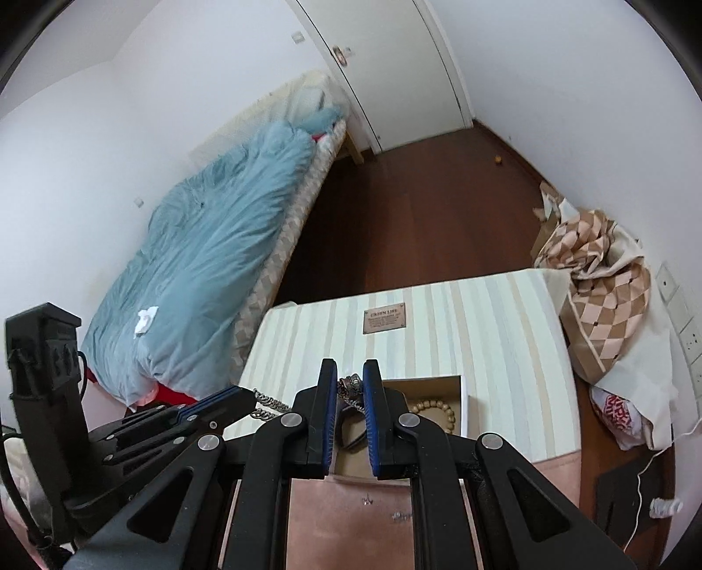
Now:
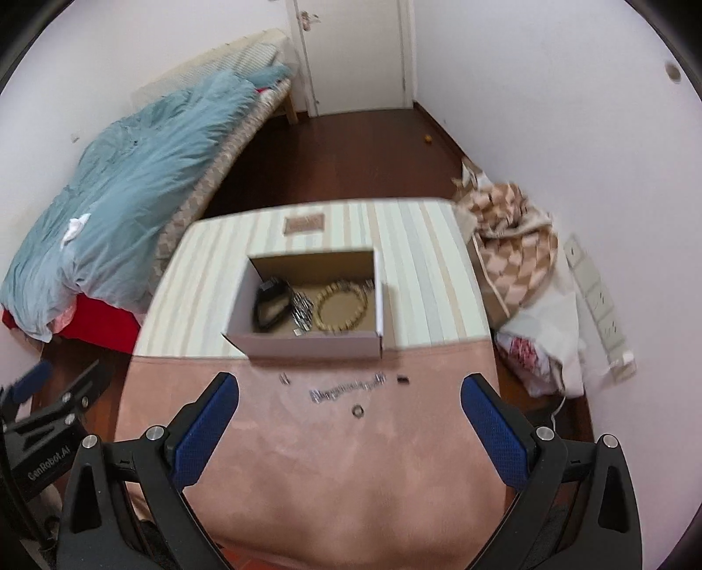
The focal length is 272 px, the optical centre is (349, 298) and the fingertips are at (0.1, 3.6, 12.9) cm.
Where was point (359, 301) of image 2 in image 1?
[447, 417]
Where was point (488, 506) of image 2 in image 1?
out of view
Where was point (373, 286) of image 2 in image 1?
[460, 407]
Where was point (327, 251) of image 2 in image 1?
[409, 379]
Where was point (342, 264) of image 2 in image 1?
[428, 387]
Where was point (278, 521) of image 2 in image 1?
out of view
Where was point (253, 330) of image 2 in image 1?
[337, 453]
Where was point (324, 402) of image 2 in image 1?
[404, 523]
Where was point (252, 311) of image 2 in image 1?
[335, 431]
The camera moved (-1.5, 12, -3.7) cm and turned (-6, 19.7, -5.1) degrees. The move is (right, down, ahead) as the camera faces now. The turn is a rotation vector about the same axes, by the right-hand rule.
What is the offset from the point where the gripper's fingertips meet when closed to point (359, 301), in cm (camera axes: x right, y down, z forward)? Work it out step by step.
Same point in image 1: (447, 417)
Lens distortion: too large to triangulate
Depth ≈ 37.5 cm
Right of the camera = (x - centre x) · depth / focal length = (359 - 349) · 37.5 / 272 = 1.4 cm
Down from the camera = (y - centre y) · depth / focal length = (301 - 298) · 37.5 / 272 = 0.4 cm
From the fingertips = (right, down, depth) - fingertips = (1.4, 0.4, 37.5) - (0.1, 3.6, 12.9) = (1.3, -3.2, 24.6) cm
Between the fingers? no
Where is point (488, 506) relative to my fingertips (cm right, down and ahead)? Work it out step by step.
Same point in image 1: out of view, so can't triangulate
Depth ≈ 20.7 cm
Right of the camera ≈ 15.8 cm
Down from the camera ≈ 23.5 cm
From the fingertips = (right, down, depth) - fingertips = (15.8, 23.5, 20.7) - (0.1, 3.6, 12.9) = (15.7, 19.9, 7.8) cm
Between the fingers? no
